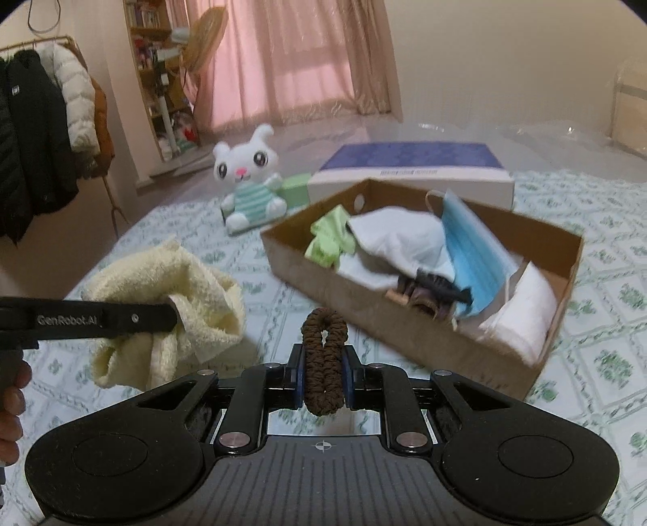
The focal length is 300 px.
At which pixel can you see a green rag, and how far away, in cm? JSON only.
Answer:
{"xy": [330, 237], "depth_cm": 38.4}

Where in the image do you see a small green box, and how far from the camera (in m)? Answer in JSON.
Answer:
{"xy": [297, 188], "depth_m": 0.565}

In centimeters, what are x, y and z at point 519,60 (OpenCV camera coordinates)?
(88.0, -98.1, 86.0)

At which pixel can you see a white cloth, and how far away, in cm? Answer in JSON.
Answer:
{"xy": [396, 239], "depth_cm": 30.0}

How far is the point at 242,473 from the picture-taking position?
47 mm

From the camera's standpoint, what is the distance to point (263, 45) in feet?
5.120

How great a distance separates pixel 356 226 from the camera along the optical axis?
1.151 feet

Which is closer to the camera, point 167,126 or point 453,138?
point 453,138

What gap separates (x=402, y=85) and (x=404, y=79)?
30mm

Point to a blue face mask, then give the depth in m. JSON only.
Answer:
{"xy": [473, 255], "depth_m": 0.303}

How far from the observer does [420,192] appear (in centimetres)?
40.5

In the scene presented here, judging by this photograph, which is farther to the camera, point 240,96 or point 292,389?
point 240,96

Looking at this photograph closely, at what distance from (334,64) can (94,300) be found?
81.22 inches

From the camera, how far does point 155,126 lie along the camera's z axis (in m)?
1.537

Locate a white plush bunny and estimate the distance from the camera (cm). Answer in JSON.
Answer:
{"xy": [251, 182], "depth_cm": 50.4}

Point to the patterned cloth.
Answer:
(599, 356)

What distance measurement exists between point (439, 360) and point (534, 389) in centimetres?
9.5

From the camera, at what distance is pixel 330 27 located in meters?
1.456

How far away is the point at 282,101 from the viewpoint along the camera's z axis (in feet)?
5.916

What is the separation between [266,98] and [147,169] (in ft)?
3.061

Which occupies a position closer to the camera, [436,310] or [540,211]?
[436,310]

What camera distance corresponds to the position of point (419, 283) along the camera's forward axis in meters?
0.285

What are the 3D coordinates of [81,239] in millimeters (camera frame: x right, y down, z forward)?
(-1219, -205, 1158)
